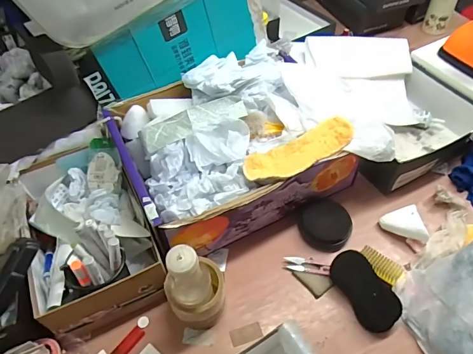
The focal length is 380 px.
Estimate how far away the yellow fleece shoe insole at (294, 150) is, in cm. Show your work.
Endpoints: (245, 177), (353, 127)
Physical span ≈ 19.6 cm
Apparent span = √((353 − 245)² + (177 − 127)²) = 119 px
Distance = focal length × physical span / apparent span = 380 × 19.6 / 119 = 62.6 cm
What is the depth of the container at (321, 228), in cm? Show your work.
Endpoints: (297, 225), (352, 225)
Physical span ≈ 10.1 cm
Apparent span = 352 − 297 = 55 px
Distance = focal length × physical span / apparent span = 380 × 10.1 / 55 = 69.8 cm
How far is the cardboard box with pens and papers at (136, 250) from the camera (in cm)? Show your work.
Endpoints: (30, 296), (154, 238)
Physical span ≈ 23.1 cm
Apparent span = √((154 − 30)² + (296 − 238)²) = 137 px
Distance = focal length × physical span / apparent span = 380 × 23.1 / 137 = 64.1 cm
